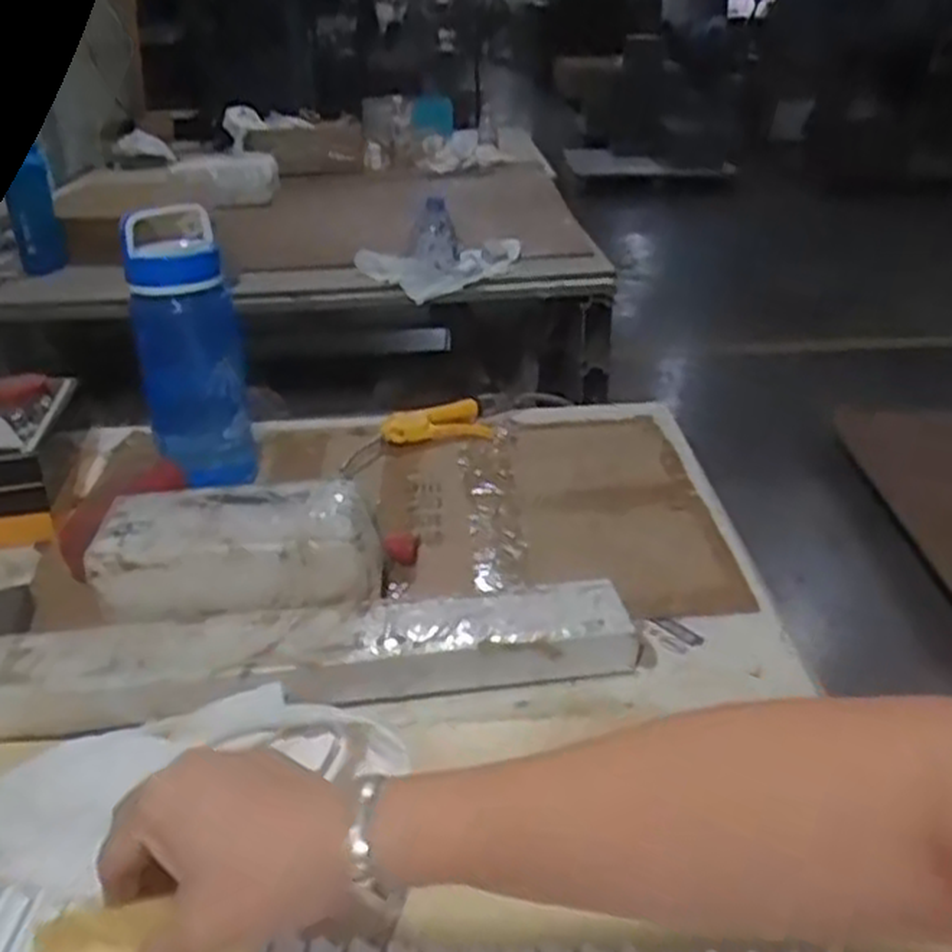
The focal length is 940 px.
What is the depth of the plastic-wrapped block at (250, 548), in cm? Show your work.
Edges: (83, 562), (380, 537)
Actual span ≈ 24.2 cm
Span in the image = √((380 - 83)² + (562 - 537)²) = 298 px
Distance = focal length × actual span / span in the image = 940 × 24.2 / 298 = 76.3 cm
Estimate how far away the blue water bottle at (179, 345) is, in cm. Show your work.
Edges: (164, 206), (216, 486)
Actual span ≈ 29.3 cm
Span in the image = √((216 - 164)² + (486 - 206)²) = 285 px
Distance = focal length × actual span / span in the image = 940 × 29.3 / 285 = 96.6 cm
